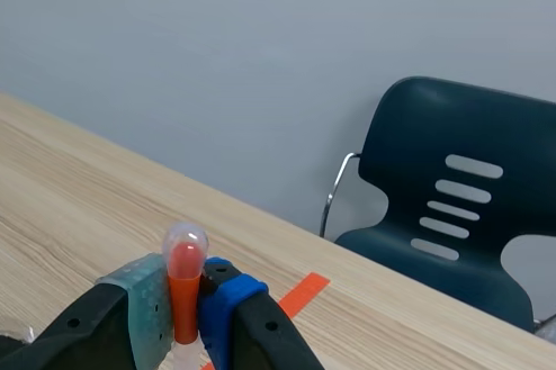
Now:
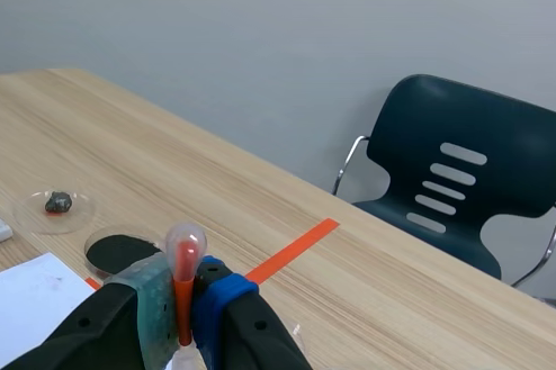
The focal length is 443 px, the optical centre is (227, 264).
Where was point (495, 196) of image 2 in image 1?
[516, 214]
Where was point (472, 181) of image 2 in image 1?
[486, 198]
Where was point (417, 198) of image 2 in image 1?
[421, 221]
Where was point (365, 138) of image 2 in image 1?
[355, 156]
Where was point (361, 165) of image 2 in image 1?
[353, 187]
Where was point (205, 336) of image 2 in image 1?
on the gripper
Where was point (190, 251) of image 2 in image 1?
moved
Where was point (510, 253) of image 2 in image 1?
[533, 276]
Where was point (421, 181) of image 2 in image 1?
[425, 201]
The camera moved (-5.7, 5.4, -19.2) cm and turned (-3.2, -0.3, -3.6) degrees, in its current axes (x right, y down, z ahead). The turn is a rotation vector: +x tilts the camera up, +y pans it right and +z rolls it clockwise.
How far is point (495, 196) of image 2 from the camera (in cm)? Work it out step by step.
Same point in image 1: (516, 214)
Lens distortion: small
With the camera's turn undone = (516, 214) rotated by (3.2, 0.3, 3.6) degrees = (525, 207)
Shift in x = 525 - 495 = 30 px
Pixels from centre = 525 - 227 = 298 px
Depth = (focal length * move right - pixels from centre * move ahead) / shift = (443 * (-5.7) - 298 * (-19.2)) / 30 = (-2525.1 - (-5721.6)) / 30 = 3196.5 / 30 = 106.5 cm
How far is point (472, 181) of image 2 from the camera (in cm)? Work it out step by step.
Same point in image 1: (486, 198)
Lens distortion: small
With the camera's turn undone = (486, 198) rotated by (3.2, 0.3, 3.6) degrees = (496, 189)
Shift in x = 496 - 472 = 24 px
Pixels from centre = 496 - 227 = 269 px
Depth = (focal length * move right - pixels from centre * move ahead) / shift = (443 * (-5.7) - 269 * (-19.2)) / 24 = (-2525.1 - (-5164.8)) / 24 = 2639.7 / 24 = 110.0 cm
